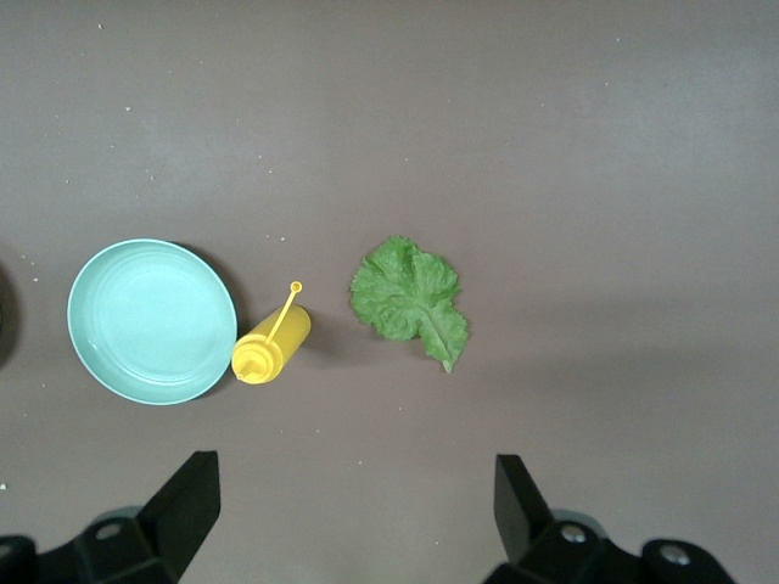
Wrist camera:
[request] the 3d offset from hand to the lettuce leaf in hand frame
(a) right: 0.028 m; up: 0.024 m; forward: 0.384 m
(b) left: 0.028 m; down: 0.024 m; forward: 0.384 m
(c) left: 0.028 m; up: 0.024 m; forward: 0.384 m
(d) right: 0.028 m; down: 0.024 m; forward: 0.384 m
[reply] a
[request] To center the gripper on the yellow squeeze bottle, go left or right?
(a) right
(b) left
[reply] b
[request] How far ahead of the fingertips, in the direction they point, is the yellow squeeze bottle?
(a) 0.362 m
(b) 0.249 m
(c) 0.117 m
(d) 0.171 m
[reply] b
